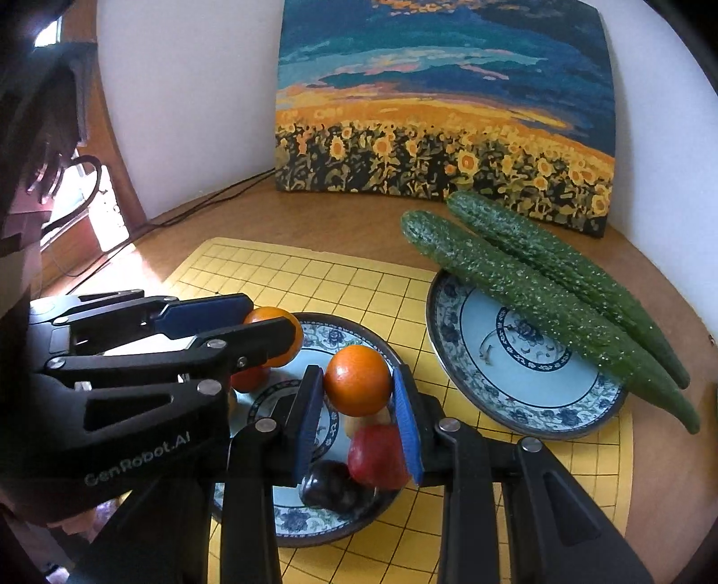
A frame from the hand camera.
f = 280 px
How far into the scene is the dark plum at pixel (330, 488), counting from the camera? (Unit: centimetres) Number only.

10.1

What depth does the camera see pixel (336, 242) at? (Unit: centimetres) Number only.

28.0

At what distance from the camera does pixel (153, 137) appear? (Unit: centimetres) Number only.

32.2

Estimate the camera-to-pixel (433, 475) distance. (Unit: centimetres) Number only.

6.4

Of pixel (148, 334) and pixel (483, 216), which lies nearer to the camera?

pixel (148, 334)

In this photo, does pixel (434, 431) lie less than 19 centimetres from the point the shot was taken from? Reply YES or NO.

YES

